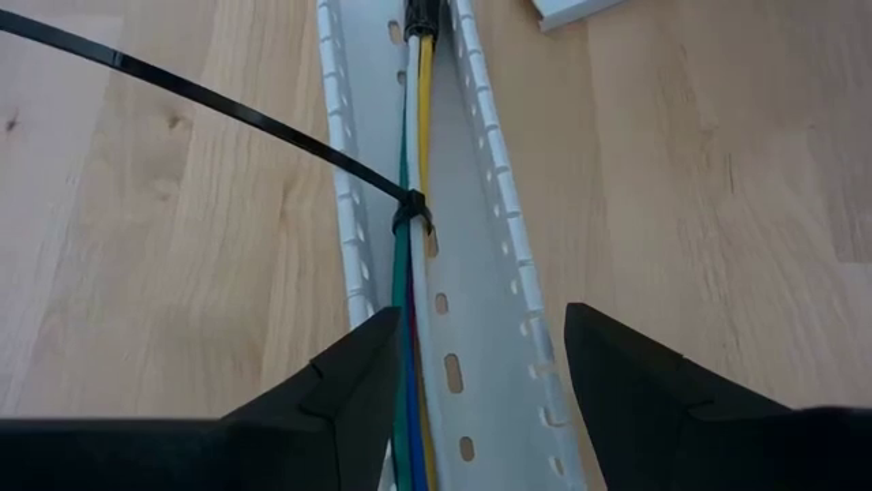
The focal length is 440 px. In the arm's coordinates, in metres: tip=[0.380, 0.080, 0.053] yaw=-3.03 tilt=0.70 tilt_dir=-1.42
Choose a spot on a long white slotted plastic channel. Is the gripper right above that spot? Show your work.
Long white slotted plastic channel: at (507, 413)
Where the gripper would land: (474, 350)
Offset right in the picture ≈ 0.011 m
Offset up in the picture ≈ -0.020 m
Picture right, in the arm's axes = (cos(yaw), sin(yaw)) = (cos(-3.03), sin(-3.03)) = (-0.994, -0.111)
Picture up, in the arm's axes = (-sin(yaw), cos(yaw)) = (0.111, -0.994)
Move = offset right × picture right + offset up × picture up = 0.011 × (-0.994, -0.111) + (-0.020) × (0.111, -0.994) = (-0.013, 0.019) m
Target = tip + move = (0.380, 0.080) + (-0.013, 0.019) = (0.367, 0.099) m
Length of the move = √((-0.013)² + 0.019²) = 0.023 m
Lined up (within 0.02 m)? 0.023 ≥ 0.02, so no
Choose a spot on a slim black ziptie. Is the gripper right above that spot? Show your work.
Slim black ziptie: at (32, 32)
Where the gripper would land: (474, 350)
Offset right in the picture ≈ -0.095 m
Offset up in the picture ≈ 0.056 m
Picture right, in the arm's axes = (cos(yaw), sin(yaw)) = (cos(-3.03), sin(-3.03)) = (-0.994, -0.111)
Picture up, in the arm's axes = (-sin(yaw), cos(yaw)) = (0.111, -0.994)
Move = offset right × picture right + offset up × picture up = -0.095 × (-0.994, -0.111) + 0.056 × (0.111, -0.994) = (0.101, -0.045) m
Target = tip + move = (0.380, 0.080) + (0.101, -0.045) = (0.481, 0.035) m
Length of the move = √(0.101² + (-0.045)²) = 0.111 m
Lined up (within 0.02 m)? 0.111 ≥ 0.02, so no
